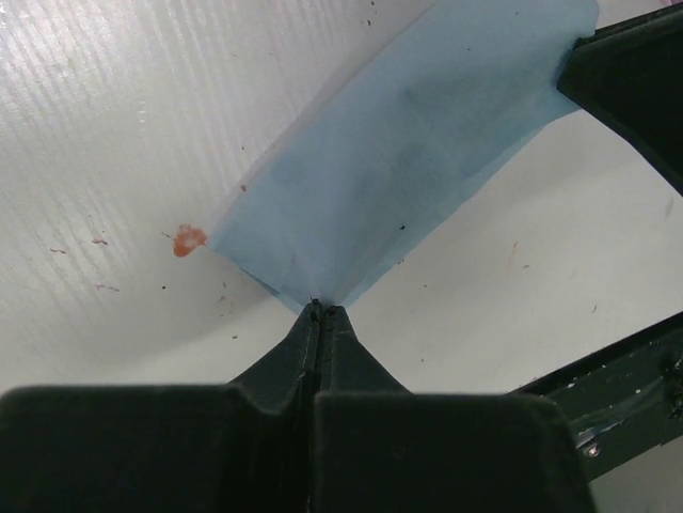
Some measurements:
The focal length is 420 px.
Could you work out the distance between point (645, 313) and point (50, 337), in centimetres? Round it. About 31 centimeters.
State how much farther from the camera point (645, 313) is than point (264, 173). I need it in centimetres. Round it. About 11 centimeters.
Tell me how far into the scene point (212, 255) sits, measured from the camera. I need it in centimetres. Round it. About 16 centimeters.
what is distance of point (429, 90) to the camera
I need it in centimetres. Round it. About 14 centimeters.
From the camera, how far is point (50, 337), in centimetres? Round it. About 15 centimeters.
What distance separates point (160, 60) from the camera, in centimetres? Round it. About 12 centimeters.
Range to point (330, 324), in centimetres? Round it. About 12 centimeters.
